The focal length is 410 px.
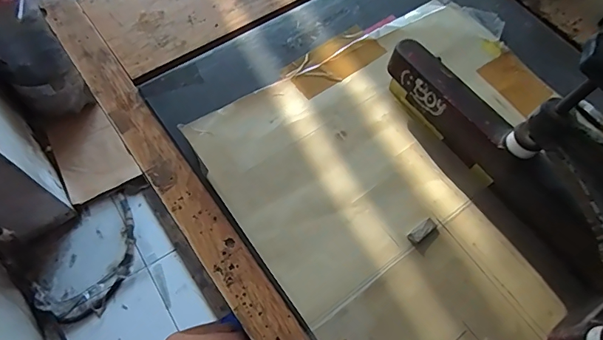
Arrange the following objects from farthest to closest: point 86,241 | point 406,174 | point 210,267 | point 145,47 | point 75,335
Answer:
point 86,241
point 75,335
point 145,47
point 406,174
point 210,267

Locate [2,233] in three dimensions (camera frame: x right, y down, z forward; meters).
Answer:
(-0.671, 0.142, 0.929)

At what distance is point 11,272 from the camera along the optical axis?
1118mm

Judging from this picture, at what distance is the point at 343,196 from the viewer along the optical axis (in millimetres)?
346

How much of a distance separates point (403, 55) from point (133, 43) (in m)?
0.260

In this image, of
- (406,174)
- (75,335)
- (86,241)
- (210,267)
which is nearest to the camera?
(210,267)

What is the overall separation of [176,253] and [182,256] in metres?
0.017

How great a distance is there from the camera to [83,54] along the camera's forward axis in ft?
1.311

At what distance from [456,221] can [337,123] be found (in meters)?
0.131

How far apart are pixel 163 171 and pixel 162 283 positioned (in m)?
0.898

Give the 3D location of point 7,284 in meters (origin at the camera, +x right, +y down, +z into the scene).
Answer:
(-0.743, 0.289, 1.047)

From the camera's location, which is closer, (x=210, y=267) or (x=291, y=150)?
(x=210, y=267)

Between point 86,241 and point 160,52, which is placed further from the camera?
point 86,241

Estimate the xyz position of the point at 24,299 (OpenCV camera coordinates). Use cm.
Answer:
(-71.5, 33.5, 106.9)

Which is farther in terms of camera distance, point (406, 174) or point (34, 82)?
point (34, 82)

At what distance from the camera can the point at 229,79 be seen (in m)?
0.389

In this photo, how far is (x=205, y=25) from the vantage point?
42.4 centimetres

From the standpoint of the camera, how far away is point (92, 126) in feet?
4.304

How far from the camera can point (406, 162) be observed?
36.3 cm

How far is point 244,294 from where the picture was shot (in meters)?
0.313

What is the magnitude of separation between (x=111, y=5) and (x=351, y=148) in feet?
0.957

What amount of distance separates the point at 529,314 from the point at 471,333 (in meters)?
0.048

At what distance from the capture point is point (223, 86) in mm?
385
